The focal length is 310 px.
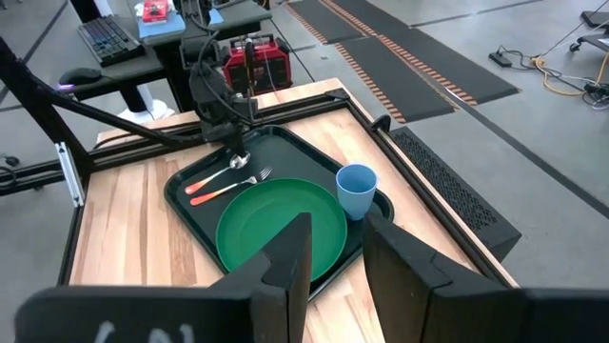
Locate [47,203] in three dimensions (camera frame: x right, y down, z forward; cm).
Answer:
(-173.1, 20.2, 200.9)

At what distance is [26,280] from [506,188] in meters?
2.718

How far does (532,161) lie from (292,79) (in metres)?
1.954

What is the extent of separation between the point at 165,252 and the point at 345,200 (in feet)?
1.244

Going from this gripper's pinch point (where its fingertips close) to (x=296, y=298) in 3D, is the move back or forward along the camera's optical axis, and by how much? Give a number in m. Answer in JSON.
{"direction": "back", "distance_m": 0.040}

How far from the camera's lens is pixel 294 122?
908mm

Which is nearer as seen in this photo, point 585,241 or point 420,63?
point 585,241

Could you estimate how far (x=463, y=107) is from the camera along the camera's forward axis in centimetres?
241.0

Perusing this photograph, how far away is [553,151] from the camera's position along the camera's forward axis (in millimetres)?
2017

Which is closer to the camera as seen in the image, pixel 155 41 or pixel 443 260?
pixel 443 260

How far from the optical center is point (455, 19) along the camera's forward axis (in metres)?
3.651

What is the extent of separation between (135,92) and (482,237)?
203.8 centimetres

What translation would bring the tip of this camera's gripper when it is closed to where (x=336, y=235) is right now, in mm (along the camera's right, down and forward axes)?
(44, 105, 496)

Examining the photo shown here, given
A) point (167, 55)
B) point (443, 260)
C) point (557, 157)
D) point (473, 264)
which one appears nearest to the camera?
point (443, 260)

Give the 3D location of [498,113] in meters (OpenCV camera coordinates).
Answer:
(1.447, -0.450, 2.332)

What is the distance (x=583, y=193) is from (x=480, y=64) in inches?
62.27

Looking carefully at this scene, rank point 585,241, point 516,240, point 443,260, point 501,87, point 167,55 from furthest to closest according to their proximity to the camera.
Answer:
point 501,87 → point 585,241 → point 167,55 → point 516,240 → point 443,260

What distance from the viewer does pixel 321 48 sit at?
322.7cm

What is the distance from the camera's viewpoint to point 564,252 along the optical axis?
1509 mm

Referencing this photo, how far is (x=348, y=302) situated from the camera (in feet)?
1.751

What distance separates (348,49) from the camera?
3182 mm

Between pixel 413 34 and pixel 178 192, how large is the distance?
3.396 meters

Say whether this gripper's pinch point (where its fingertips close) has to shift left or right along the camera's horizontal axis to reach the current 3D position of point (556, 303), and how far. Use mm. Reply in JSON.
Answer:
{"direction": "right", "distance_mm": 17}

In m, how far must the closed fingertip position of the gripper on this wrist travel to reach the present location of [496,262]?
0.580

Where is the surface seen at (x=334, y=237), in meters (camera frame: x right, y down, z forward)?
(0.050, 0.127, 0.604)

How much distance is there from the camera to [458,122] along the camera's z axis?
89.64 inches

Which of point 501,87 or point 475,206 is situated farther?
point 501,87
